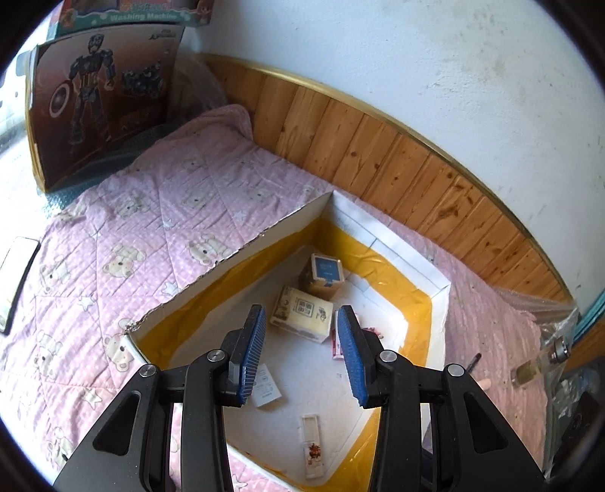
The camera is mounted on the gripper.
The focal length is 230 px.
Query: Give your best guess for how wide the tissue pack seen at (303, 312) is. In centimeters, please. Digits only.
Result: 7.5
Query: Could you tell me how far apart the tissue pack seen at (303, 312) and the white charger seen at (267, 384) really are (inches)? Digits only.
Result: 4.0
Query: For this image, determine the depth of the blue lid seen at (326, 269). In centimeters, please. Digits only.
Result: 31.4
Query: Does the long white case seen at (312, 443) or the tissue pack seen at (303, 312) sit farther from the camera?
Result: tissue pack
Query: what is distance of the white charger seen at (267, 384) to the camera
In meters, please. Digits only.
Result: 0.213
